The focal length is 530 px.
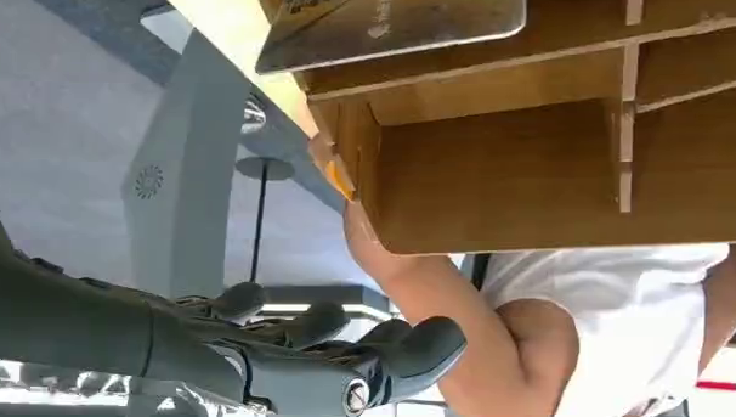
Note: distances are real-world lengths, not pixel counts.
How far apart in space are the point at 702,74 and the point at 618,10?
0.034 metres

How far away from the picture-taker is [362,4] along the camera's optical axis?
0.112 metres

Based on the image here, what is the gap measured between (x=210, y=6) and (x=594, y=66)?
200 mm

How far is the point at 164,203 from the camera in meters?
1.225

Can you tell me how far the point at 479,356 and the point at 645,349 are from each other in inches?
10.55

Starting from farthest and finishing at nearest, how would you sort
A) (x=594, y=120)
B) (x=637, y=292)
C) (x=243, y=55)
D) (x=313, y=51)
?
(x=637, y=292), (x=243, y=55), (x=594, y=120), (x=313, y=51)

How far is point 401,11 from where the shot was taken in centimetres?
10.6

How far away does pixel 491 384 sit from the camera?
66.1 cm

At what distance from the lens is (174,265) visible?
118.7 cm

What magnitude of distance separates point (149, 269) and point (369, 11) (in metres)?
1.201

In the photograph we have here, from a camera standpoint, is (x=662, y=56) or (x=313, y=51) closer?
(x=313, y=51)

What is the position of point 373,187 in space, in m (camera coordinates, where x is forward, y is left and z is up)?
(0.237, -0.002, 0.009)

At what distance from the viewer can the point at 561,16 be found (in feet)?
0.524

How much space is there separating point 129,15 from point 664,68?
1600mm

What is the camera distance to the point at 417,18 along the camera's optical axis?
0.102m

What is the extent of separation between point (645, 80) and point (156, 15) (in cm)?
149.5

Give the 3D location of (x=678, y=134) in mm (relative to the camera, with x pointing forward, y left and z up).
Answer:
(211, -117, 28)

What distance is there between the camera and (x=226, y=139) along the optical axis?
4.612 feet

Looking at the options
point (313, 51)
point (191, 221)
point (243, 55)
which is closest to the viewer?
point (313, 51)

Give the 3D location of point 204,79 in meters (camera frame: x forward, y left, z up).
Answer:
(1.350, 0.434, 0.341)

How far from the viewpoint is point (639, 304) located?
735 mm

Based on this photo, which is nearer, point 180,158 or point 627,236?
point 627,236

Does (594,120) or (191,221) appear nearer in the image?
(594,120)
